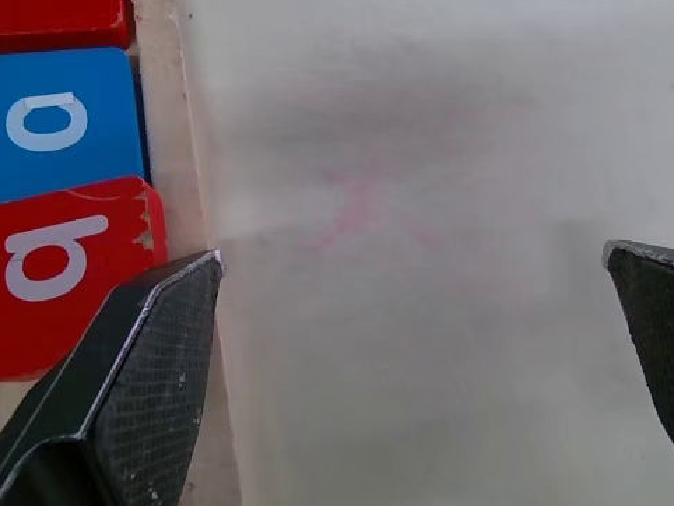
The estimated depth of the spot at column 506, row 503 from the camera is ten centimetres.
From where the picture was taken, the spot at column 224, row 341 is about ten centimetres away.
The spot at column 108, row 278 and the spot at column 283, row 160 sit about four centimetres from each other.
